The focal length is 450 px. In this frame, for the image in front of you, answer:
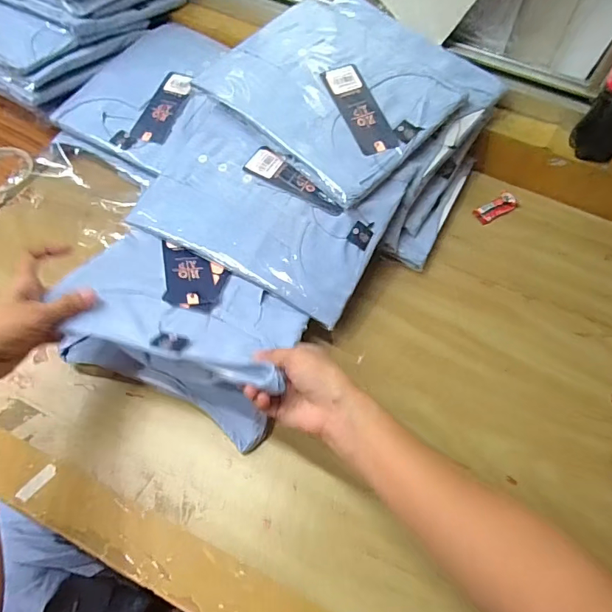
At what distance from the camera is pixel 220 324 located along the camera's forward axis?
41.3cm

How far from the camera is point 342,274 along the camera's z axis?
461 millimetres

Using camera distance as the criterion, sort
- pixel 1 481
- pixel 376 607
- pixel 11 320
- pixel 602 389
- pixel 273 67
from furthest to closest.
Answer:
1. pixel 273 67
2. pixel 602 389
3. pixel 1 481
4. pixel 376 607
5. pixel 11 320

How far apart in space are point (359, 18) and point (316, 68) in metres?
0.121

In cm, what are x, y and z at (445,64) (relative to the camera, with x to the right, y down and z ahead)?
(17.3, -29.9, 54.5)

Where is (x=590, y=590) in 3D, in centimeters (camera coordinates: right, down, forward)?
(15.7, 15.7, 24.1)

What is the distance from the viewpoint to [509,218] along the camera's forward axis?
578mm

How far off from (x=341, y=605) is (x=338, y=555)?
0.119ft

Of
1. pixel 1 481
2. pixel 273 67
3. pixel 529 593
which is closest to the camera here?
pixel 529 593

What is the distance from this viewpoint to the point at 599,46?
1.702 feet

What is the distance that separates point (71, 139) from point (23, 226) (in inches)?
5.04

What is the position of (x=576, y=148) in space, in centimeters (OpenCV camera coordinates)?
(34.2, -19.9, 55.2)

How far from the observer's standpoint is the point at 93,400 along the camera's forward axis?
0.452 m

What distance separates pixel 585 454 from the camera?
437 mm

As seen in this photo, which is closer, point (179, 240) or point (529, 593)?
point (529, 593)

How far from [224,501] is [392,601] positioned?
0.166 metres

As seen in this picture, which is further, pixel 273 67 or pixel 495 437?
pixel 273 67

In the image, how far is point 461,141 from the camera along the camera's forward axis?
534 millimetres

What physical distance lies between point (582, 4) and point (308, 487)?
604 millimetres

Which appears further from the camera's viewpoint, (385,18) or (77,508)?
(385,18)

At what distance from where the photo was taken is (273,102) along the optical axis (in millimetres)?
502

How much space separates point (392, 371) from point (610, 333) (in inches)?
10.30

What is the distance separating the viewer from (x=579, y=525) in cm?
40.5
